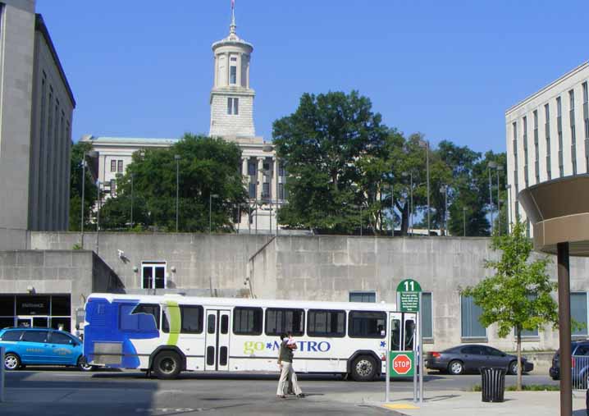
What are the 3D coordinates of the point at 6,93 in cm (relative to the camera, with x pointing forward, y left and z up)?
(4934, 1655, 661)

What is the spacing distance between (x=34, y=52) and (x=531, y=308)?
37317 millimetres

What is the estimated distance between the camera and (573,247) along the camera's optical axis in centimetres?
1697

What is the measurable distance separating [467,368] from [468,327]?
7.27m

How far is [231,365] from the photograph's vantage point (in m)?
29.2

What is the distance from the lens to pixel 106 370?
32.8 m

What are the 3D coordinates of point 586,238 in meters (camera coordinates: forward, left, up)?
(15.18, -5.16, -0.54)

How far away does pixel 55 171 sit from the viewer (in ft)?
220

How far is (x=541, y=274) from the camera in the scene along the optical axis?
26.7 m

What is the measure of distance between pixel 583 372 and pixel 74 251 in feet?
79.2

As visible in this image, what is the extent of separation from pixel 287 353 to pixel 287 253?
20.1m

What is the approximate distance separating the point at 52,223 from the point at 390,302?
3455 centimetres

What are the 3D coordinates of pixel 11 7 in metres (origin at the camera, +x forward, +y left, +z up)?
(50.16, 16.54, 11.71)

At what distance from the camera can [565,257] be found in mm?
15844

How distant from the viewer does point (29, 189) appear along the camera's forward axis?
51844mm

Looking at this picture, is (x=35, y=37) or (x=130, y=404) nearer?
(x=130, y=404)

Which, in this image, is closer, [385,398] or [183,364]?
[385,398]

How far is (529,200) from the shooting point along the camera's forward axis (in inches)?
643

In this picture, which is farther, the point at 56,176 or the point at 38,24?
the point at 56,176

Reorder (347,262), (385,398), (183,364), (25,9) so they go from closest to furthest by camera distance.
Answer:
(385,398)
(183,364)
(347,262)
(25,9)

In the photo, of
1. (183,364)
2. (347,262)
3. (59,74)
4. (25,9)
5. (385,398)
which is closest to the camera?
(385,398)

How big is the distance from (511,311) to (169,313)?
37.1ft

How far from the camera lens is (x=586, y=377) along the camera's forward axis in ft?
91.9
